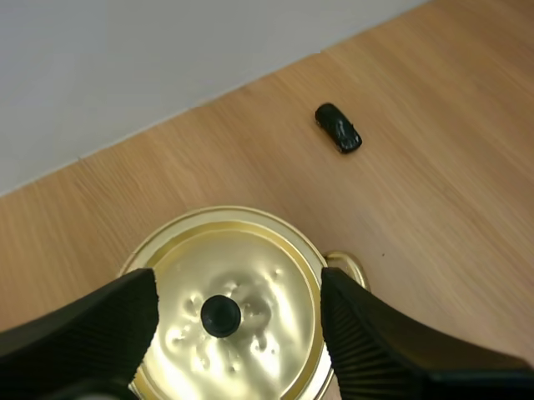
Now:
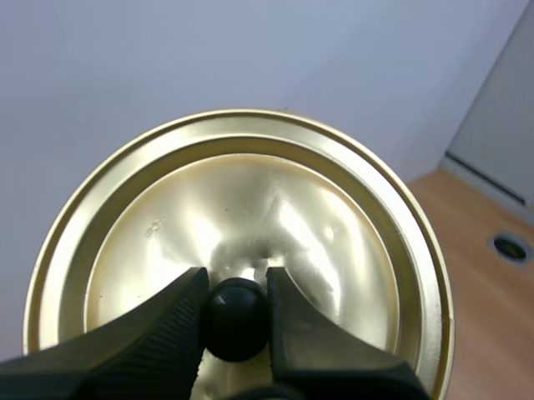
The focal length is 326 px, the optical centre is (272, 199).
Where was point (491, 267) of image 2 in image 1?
out of view
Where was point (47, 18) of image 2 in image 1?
out of view
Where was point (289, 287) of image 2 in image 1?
on the gripper
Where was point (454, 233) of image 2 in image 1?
[518, 46]
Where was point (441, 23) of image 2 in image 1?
out of view
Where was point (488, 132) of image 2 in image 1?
out of view
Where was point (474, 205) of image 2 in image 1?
out of view
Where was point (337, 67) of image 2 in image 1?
out of view
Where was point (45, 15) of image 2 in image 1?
out of view
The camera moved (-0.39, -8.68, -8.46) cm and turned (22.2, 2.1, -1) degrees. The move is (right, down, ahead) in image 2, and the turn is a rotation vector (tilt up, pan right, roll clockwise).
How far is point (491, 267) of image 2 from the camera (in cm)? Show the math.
Match in image 1: out of view, so can't triangulate
Estimated depth ≈ 56.3 cm
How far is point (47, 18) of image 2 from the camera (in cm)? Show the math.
Match in image 1: out of view, so can't triangulate
Estimated depth ≈ 19.4 cm
